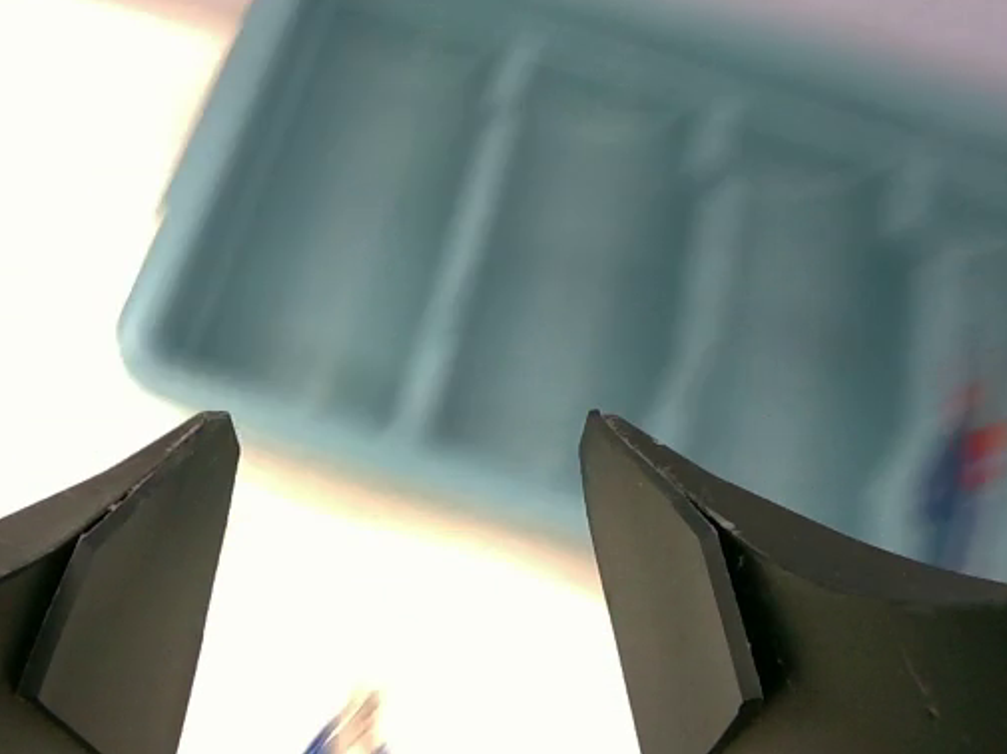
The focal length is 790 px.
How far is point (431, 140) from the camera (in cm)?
46.8
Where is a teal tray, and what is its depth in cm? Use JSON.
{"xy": [395, 128], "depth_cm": 46.9}
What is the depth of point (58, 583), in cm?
7.8
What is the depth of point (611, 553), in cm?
12.6
